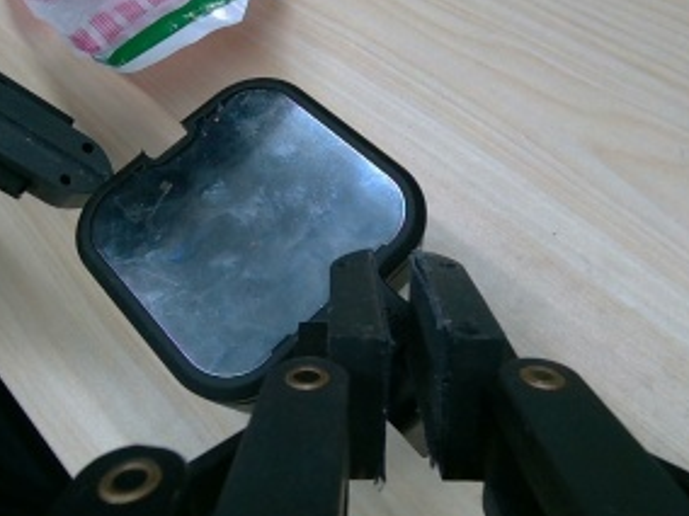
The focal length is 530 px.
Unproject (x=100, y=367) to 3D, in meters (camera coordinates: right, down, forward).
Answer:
(-0.099, 0.044, 0.213)

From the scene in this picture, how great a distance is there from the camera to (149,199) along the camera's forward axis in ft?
0.450

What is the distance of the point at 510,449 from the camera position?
70mm

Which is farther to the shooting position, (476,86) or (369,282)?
(476,86)

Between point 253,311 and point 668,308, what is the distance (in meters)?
0.162

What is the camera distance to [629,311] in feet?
0.651

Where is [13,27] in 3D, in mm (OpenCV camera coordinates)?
(-190, -132, 302)

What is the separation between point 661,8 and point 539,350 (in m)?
0.186

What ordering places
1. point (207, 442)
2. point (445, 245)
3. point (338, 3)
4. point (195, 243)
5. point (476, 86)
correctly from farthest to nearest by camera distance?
point (338, 3)
point (476, 86)
point (445, 245)
point (207, 442)
point (195, 243)

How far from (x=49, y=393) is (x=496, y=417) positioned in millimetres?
200

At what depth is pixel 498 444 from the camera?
0.242 feet

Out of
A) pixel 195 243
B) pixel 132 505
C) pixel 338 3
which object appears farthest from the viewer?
pixel 338 3

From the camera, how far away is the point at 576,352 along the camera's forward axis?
0.195 meters

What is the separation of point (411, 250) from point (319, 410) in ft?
0.178

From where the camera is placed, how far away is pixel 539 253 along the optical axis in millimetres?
212

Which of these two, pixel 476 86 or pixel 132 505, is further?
pixel 476 86

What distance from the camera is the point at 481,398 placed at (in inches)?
2.97

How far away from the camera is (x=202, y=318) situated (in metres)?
0.123

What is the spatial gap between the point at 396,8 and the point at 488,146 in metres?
0.097

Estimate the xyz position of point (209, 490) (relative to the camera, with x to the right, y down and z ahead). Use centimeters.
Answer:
(-1.6, 2.7, 6.2)

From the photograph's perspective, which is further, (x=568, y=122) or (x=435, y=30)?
(x=435, y=30)

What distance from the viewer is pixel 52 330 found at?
223mm

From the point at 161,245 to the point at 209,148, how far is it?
29 millimetres
